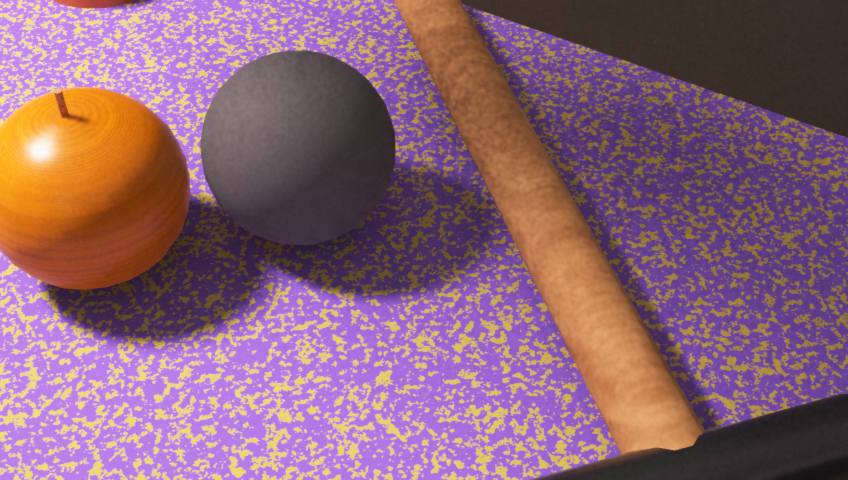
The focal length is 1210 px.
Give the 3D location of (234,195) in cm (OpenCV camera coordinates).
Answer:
(-6.2, -1.4, 39.4)

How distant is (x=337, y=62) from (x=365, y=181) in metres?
0.042

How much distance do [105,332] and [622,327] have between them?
0.559ft

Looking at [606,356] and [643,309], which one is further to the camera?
[643,309]

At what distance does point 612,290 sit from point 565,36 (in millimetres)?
468

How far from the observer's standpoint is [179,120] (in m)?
0.479

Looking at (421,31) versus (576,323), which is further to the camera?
(421,31)

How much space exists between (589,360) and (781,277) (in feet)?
0.297

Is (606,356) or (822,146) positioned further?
(822,146)

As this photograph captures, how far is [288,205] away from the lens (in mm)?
390

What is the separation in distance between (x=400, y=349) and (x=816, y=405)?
13.1 cm

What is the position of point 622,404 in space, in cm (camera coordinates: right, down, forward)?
(5.8, 4.8, 35.3)

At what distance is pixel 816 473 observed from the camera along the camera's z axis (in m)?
0.337

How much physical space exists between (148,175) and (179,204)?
0.018 m

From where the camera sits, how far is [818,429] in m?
0.341

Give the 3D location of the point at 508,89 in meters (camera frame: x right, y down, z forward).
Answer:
(0.032, -0.057, 0.456)

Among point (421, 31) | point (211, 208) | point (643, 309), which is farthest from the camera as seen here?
point (421, 31)

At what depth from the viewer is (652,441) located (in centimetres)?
34.2

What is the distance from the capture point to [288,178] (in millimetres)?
385

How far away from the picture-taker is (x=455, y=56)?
1.526ft

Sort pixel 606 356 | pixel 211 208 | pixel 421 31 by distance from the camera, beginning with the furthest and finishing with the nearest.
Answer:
pixel 421 31
pixel 211 208
pixel 606 356

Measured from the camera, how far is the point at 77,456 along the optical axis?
36.9cm

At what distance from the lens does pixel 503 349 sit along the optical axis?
15.59 inches
